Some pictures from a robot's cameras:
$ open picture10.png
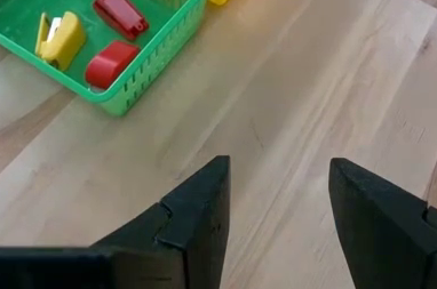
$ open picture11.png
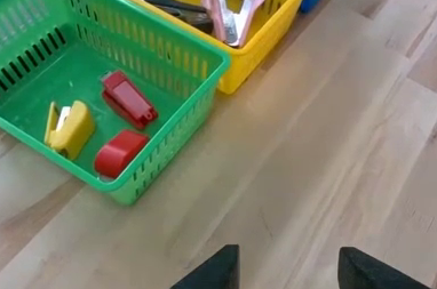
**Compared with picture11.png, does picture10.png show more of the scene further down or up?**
Down

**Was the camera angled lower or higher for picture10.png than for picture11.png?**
Lower

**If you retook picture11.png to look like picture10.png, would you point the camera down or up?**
Down

